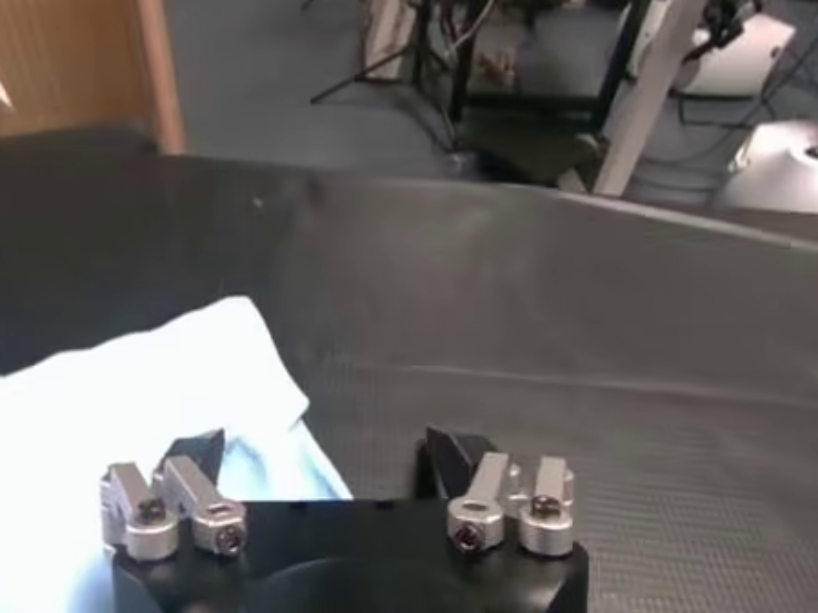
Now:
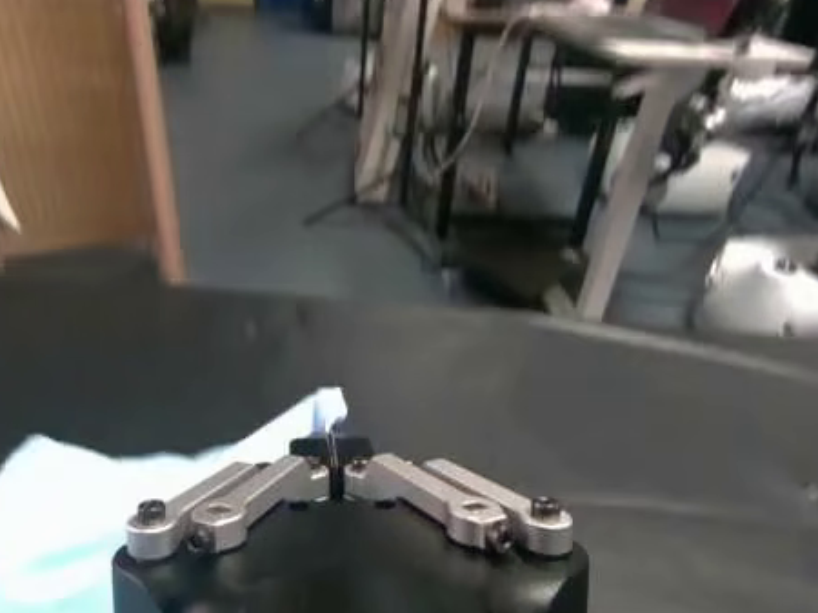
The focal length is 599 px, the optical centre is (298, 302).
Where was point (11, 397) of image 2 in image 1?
[1, 272]
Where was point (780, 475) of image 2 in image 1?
[816, 360]
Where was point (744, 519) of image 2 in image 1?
[774, 403]
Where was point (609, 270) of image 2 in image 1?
[630, 154]
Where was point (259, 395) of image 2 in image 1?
[264, 271]
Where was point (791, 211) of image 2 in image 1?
out of view
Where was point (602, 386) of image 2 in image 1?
[632, 266]
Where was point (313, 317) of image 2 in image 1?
[322, 190]
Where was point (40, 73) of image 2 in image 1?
out of view
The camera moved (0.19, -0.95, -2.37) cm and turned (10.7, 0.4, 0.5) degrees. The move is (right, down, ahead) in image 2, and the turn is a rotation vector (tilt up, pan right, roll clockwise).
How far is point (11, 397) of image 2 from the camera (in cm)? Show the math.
Same point in image 1: (1, 272)
Lens distortion: small
With the camera's turn undone = (1, 272) rotated by (-10.7, -0.4, -0.5) degrees = (-7, 387)
Parallax in x = -7 - 11 = -18 px
Pixels from centre = -7 - 298 = -305 px
Depth = (focal length * move right - pixels from centre * move ahead) / parallax = (599 * 0.19 - (-305) * (-2.37)) / (-18) = (113.81 - 722.85) / (-18) = -609.04 / (-18) = 33.8 cm
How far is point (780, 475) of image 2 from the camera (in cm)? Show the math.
Same point in image 1: (816, 360)
Lens distortion: small
With the camera's turn undone = (816, 360) rotated by (-10.7, -0.4, -0.5) degrees = (828, 471)
Parallax in x = 828 - 780 = 48 px
Pixels from centre = 828 - 298 = 530 px
Depth = (focal length * move right - pixels from centre * move ahead) / parallax = (599 * 0.19 - 530 * (-2.37)) / 48 = (113.81 - (-1256.1)) / 48 = 1369.91 / 48 = 28.5 cm
